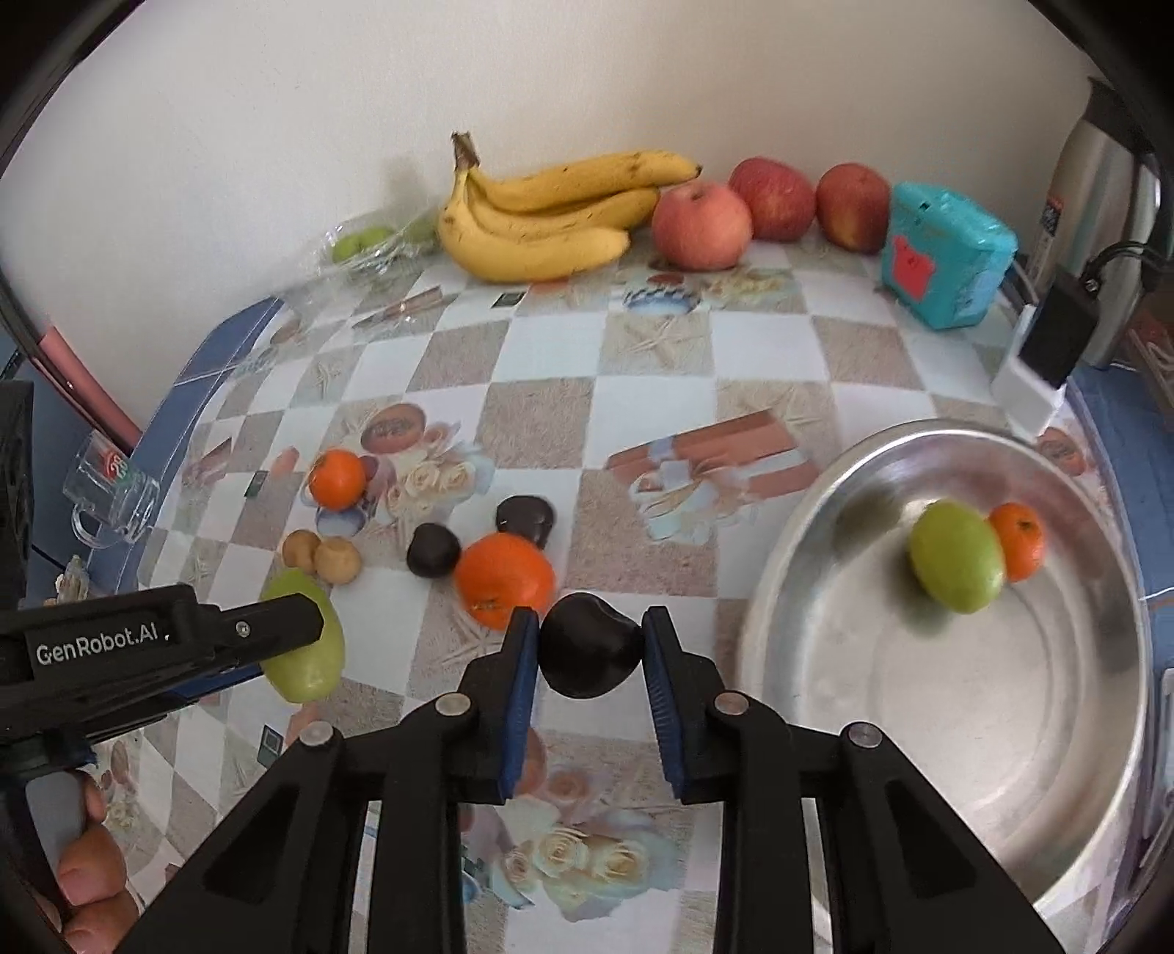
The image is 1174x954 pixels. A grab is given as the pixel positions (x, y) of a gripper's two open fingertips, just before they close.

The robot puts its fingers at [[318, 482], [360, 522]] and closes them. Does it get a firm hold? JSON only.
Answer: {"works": true}

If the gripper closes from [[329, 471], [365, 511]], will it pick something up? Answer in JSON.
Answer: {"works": true}

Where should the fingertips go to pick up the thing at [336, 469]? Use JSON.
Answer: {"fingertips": [[315, 522], [367, 448]]}

